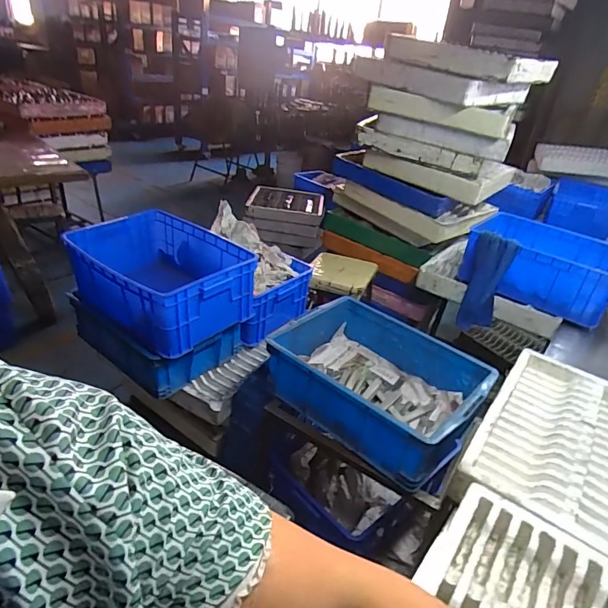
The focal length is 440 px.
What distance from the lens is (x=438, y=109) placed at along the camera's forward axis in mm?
1648

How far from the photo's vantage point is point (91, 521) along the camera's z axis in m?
0.175

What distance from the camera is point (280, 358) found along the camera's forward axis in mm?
1069

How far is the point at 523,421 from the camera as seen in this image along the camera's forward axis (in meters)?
0.980

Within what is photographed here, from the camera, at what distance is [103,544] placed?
0.178m

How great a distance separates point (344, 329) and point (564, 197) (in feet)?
5.967

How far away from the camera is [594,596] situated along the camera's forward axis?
0.673 meters

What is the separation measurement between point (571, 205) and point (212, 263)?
1993 mm

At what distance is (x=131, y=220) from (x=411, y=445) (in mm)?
1094

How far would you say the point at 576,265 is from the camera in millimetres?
1428

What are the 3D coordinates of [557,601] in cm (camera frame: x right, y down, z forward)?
(39.6, 46.6, 68.0)

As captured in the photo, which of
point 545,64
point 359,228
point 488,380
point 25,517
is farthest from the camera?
point 359,228

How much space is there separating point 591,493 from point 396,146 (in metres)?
1.383

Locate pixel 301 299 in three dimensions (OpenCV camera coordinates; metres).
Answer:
(-0.008, -0.016, 1.625)

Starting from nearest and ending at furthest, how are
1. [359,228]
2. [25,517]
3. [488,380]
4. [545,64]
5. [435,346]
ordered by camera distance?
[25,517] → [488,380] → [435,346] → [545,64] → [359,228]

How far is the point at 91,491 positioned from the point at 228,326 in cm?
112.6

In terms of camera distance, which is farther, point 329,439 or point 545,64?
point 545,64

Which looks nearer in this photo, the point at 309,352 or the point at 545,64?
the point at 309,352

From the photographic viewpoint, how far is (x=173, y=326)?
1.113m

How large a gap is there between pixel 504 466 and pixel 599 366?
802 millimetres

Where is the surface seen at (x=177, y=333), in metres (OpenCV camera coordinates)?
(-0.330, 0.075, 1.130)

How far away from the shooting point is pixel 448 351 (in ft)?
3.797

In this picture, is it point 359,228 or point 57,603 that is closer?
point 57,603
